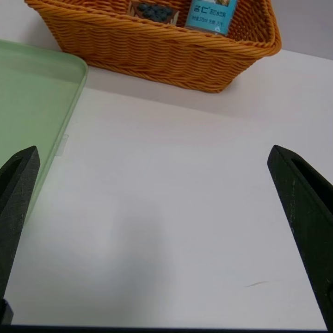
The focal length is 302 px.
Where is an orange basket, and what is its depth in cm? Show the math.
Position in the image: (151, 50)
Endpoints: (60, 46), (281, 46)
Apparent span = 281 - 60 = 221 px
Physical span ≈ 25.9 cm
Depth = focal length · physical span / apparent span = 302 · 25.9 / 221 = 35.4 cm
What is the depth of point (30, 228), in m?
0.249
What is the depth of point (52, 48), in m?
0.416
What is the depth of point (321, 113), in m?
0.406
